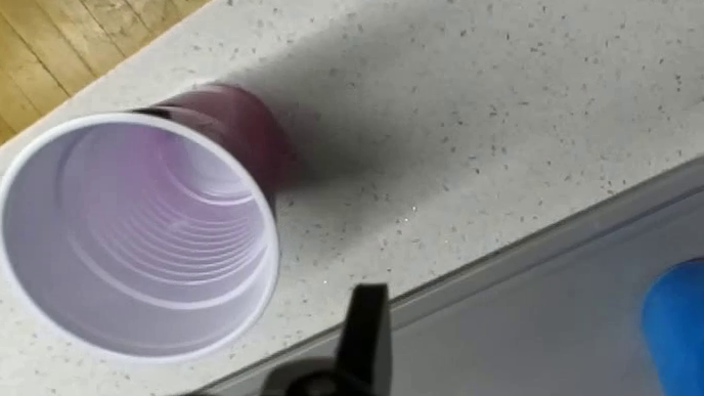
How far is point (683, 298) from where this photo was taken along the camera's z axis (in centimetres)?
34.4

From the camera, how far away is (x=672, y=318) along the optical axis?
340mm

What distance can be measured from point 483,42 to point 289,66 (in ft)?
0.298

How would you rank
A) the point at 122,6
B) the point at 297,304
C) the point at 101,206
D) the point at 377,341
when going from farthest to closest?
the point at 122,6
the point at 297,304
the point at 101,206
the point at 377,341

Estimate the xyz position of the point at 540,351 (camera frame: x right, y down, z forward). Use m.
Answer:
(0.103, 0.084, 0.396)

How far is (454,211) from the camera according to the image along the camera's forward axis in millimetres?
374

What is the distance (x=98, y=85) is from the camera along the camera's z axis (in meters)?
0.366

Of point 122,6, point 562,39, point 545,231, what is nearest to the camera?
point 562,39

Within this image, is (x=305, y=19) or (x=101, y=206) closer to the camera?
(x=101, y=206)

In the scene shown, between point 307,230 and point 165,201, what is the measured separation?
7.0 centimetres

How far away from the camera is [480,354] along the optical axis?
1.312ft

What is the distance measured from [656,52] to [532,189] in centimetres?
8.8

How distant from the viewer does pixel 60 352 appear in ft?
1.383

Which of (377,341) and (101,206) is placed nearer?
(377,341)

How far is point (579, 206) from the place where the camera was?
0.368m

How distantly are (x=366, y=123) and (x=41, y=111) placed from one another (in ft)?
3.573

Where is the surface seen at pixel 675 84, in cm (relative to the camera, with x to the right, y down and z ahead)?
(15.4, -5.5, 34.2)

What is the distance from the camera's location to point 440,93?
35.4 centimetres

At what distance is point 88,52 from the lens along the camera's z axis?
1274 mm

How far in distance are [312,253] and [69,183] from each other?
132 millimetres

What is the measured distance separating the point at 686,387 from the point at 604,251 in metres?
0.092

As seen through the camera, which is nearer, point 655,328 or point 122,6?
point 655,328

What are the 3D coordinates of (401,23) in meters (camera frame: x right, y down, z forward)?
(0.023, -0.080, 0.344)
